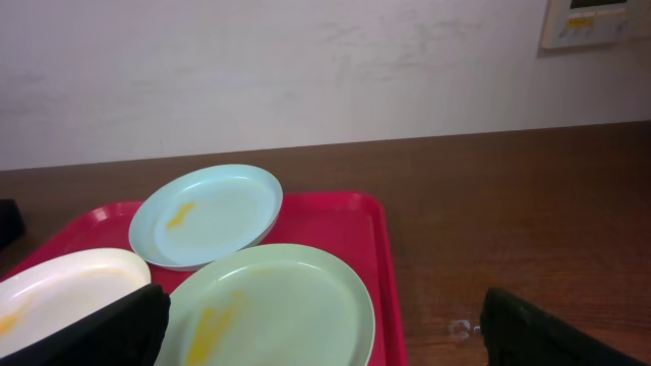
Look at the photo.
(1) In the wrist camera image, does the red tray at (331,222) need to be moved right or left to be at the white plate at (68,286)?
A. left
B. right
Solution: A.
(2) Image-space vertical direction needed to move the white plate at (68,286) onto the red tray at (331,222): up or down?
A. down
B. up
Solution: B.
